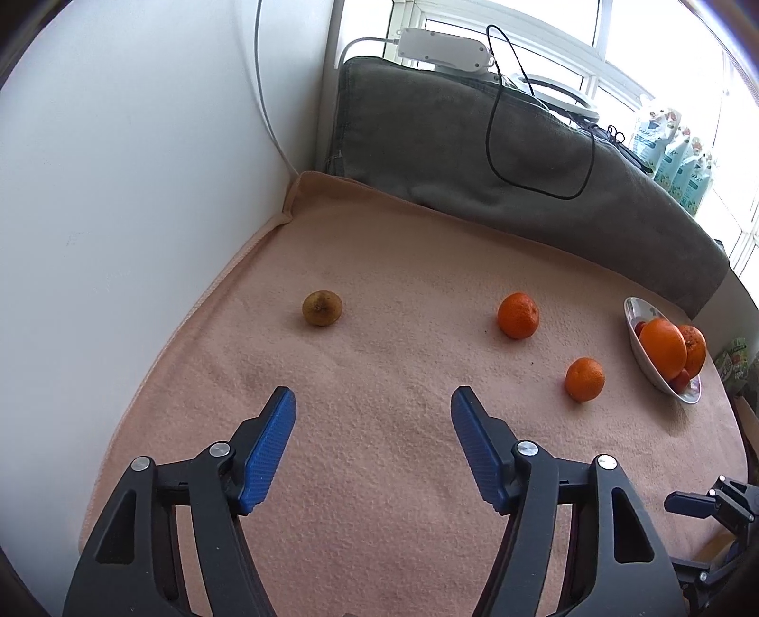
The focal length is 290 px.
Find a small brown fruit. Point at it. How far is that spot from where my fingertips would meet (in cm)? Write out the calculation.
Where the fingertips would meet: at (373, 391), depth ≈ 13.1 cm
Small brown fruit: at (323, 307), depth ≈ 20.8 cm
Ahead = object depth - fingertip depth = 20.8 - 13.1 = 7.7 cm
Right of the fingertips ≈ -3.6 cm
Down from the fingertips ≈ -4.0 cm
Total distance = sqrt(ahead^2 + right^2 + down^2) = sqrt(7.7^2 + (-3.6)^2 + (-4.0)^2) = 9.4 cm
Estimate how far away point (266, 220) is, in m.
0.287
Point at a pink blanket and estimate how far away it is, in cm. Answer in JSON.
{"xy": [380, 475], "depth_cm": 14.5}
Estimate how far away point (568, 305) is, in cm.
29.3
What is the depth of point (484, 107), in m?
0.265
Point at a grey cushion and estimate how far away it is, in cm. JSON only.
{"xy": [474, 157], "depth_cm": 30.9}
